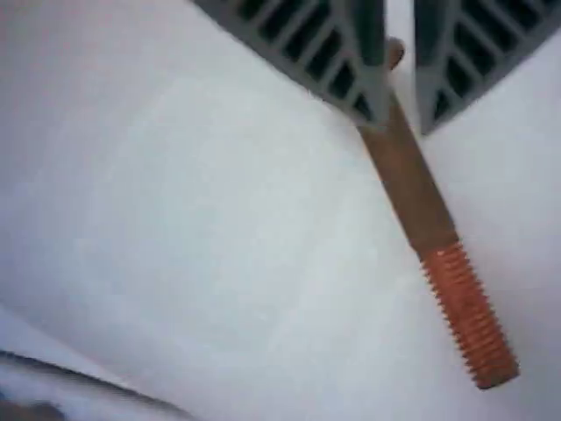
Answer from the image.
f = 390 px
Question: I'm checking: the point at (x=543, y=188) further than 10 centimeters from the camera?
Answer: yes

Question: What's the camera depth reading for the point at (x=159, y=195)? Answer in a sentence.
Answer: Looking through the camera, the point at (x=159, y=195) is about 18.6 centimeters away.

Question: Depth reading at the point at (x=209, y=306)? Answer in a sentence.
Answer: The point at (x=209, y=306) sits 19.2 centimeters from the camera.

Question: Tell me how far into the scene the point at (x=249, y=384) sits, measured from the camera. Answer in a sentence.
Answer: Measured from the camera, the point at (x=249, y=384) is 19.7 centimeters away.

